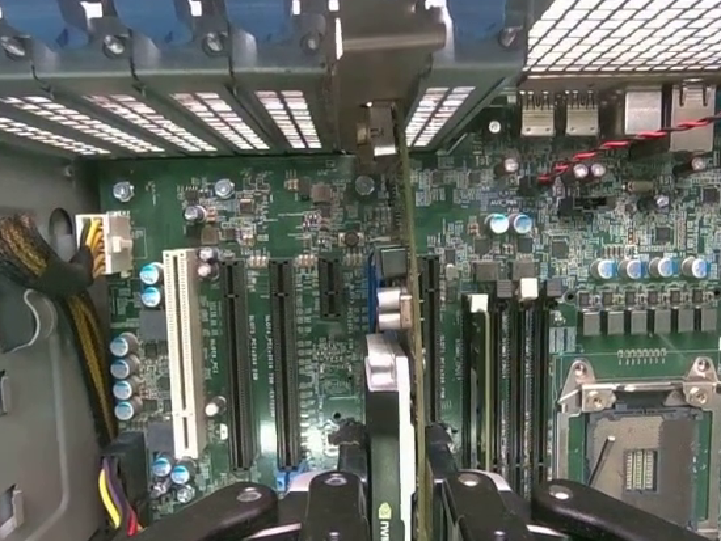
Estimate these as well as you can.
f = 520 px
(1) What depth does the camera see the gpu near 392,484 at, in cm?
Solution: 13.3 cm
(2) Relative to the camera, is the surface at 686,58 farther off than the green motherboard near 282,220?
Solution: No
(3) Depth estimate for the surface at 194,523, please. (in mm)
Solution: 94 mm
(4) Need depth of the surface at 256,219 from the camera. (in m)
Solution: 0.219 m
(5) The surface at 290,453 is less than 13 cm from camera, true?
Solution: No
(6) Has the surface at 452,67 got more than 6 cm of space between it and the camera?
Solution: Yes
